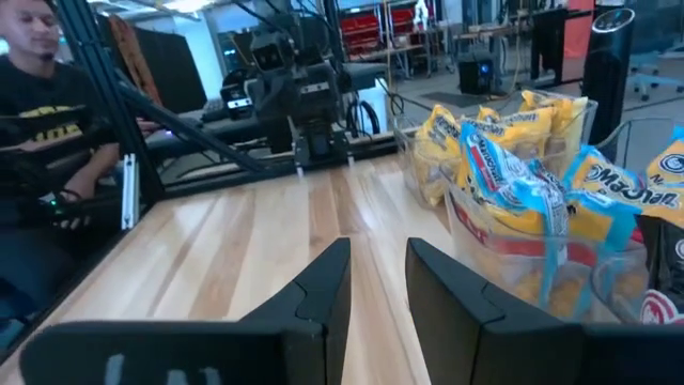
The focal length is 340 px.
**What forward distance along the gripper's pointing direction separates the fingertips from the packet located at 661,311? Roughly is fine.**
2cm

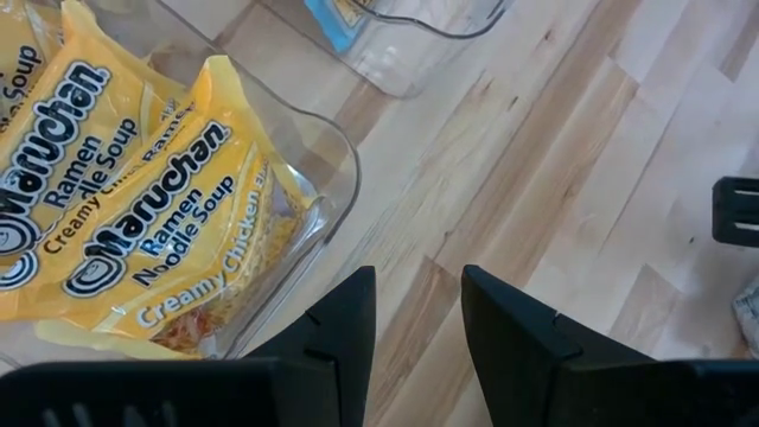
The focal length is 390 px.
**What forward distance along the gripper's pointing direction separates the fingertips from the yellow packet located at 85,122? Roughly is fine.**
9cm

